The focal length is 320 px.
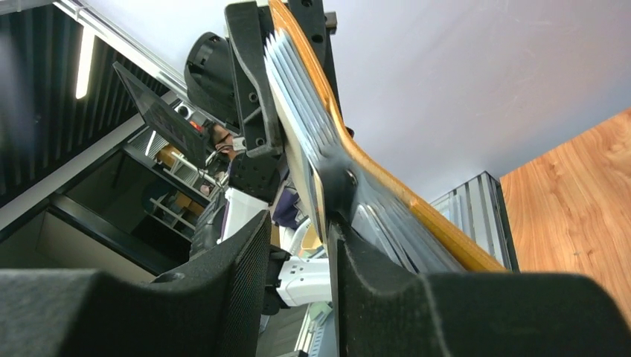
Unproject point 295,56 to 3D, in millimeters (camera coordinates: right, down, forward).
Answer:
(-6, -42, 113)

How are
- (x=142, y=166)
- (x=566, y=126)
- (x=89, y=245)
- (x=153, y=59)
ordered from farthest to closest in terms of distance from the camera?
(x=142, y=166)
(x=89, y=245)
(x=153, y=59)
(x=566, y=126)

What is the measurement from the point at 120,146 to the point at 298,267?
447.0cm

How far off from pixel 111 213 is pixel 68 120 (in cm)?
127.0

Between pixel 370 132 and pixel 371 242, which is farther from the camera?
pixel 370 132

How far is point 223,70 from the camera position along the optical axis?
28.4cm

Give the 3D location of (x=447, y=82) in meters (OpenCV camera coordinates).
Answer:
(0.237, -0.166, 0.560)

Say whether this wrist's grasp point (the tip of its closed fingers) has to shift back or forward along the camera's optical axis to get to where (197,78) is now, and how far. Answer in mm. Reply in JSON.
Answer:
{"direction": "forward", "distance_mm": 143}

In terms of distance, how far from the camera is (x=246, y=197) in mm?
365

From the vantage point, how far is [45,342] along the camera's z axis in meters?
0.03

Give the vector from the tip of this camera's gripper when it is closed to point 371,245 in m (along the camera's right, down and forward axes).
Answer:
(0.025, 0.002, -0.049)

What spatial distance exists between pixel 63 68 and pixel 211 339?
137.87 inches

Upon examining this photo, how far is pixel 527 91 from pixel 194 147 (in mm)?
640

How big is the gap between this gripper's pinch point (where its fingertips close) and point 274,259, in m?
0.38

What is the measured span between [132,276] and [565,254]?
4.34m

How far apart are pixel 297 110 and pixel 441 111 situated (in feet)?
1.82

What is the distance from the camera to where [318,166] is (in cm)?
10.2

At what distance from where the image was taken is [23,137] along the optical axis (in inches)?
110.66

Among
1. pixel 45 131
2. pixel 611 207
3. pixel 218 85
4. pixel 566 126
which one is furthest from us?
pixel 45 131

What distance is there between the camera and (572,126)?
541 mm

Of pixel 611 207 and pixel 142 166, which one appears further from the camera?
pixel 142 166

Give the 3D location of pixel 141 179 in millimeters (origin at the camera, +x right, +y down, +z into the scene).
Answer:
(-2336, 41, 4355)

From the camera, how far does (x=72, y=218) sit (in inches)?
141.26

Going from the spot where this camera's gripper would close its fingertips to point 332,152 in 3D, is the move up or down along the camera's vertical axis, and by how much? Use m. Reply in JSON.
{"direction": "up", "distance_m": 0.027}

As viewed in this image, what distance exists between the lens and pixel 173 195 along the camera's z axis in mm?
4444

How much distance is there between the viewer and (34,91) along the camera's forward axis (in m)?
2.58

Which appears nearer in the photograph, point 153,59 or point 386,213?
point 386,213
